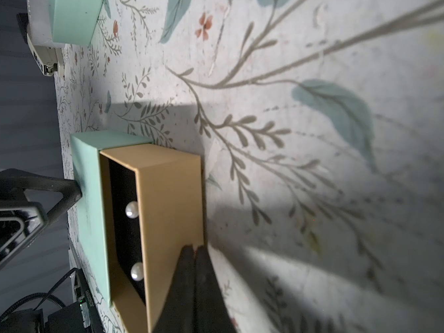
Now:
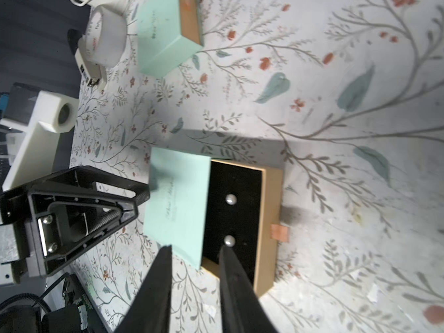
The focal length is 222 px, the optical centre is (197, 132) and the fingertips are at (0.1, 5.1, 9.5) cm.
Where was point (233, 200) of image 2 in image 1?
[133, 212]
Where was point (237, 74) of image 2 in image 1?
[139, 5]
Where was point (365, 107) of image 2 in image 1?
out of view
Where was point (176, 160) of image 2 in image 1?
[78, 154]
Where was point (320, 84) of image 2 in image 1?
out of view
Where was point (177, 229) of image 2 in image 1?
[92, 247]
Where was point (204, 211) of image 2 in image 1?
[103, 227]
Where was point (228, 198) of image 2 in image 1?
[127, 209]
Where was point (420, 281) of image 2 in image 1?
out of view
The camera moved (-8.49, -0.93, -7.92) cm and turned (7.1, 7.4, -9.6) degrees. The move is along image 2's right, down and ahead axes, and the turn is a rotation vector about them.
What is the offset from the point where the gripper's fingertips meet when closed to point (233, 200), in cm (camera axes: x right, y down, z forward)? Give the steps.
Match in image 1: (133, 212)
Lens distortion: small
Without the rotation = (133, 212) rotated by (-7.1, -7.4, 9.6) degrees = (80, 234)
Parallax in x = 80 - 233 = -153 px
Pixels from centre = 80 - 197 = -117 px
Depth = (focal length * move right - pixels from centre * move ahead) / parallax = (222 * (-8.49) - (-117) * (-7.92)) / (-153) = (-1884.78 - 926.64) / (-153) = -2811.42 / (-153) = 18.4 cm
Right of the camera ≈ 3.0 cm
Down from the camera ≈ 5.2 cm
From the fingertips = (right, down, depth) - fingertips = (3.0, 5.2, 18.4) - (0.1, 5.1, 9.5) = (2.9, 0.1, 8.9) cm
Is that point where the fingertips would close? no
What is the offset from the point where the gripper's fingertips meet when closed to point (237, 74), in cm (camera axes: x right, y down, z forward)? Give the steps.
Match in image 1: (139, 5)
Lens distortion: small
Without the rotation = (139, 5) rotated by (-7.1, -7.4, 9.6) degrees = (132, 26)
Parallax in x = 132 - 237 = -105 px
Pixels from centre = 132 - 197 = -65 px
Depth = (focal length * move right - pixels from centre * move ahead) / parallax = (222 * (-8.49) - (-65) * (-7.92)) / (-105) = (-1884.78 - 514.8) / (-105) = -2399.58 / (-105) = 22.9 cm
Right of the camera ≈ 4.1 cm
Down from the camera ≈ -5.6 cm
From the fingertips = (right, down, depth) - fingertips = (4.1, -5.6, 22.9) - (0.1, 5.1, 9.5) = (4.0, -10.7, 13.4) cm
Is that point where the fingertips would close? no
